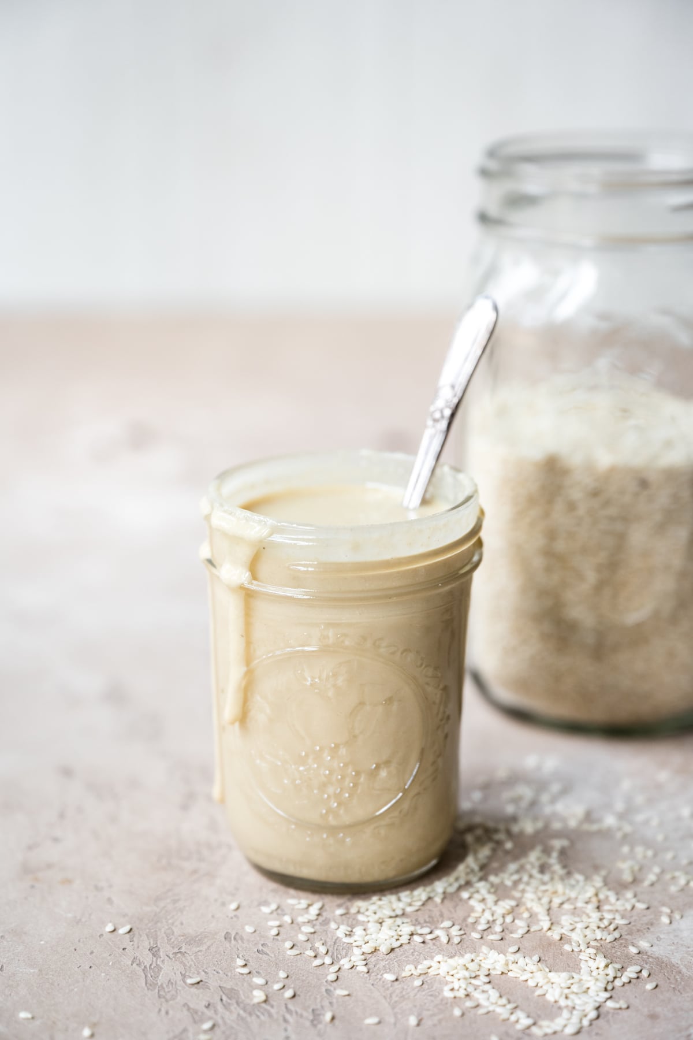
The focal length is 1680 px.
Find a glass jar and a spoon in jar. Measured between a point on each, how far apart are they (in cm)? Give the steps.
Glass jar: pixel (339, 673), depth ≈ 41.4 cm
Spoon in jar: pixel (450, 392), depth ≈ 44.0 cm
Offset across the image ≈ 7.7 cm
Depth offset = 44.0 - 41.4 = 2.6 cm
Distance = √(offset across the image² + depth offset²) = √(7.7² + 2.6²) = 8.1 cm
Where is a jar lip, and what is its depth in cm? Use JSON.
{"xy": [354, 467], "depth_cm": 45.7}
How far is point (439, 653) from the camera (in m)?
0.426
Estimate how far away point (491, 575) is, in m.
0.516
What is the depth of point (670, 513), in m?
0.494
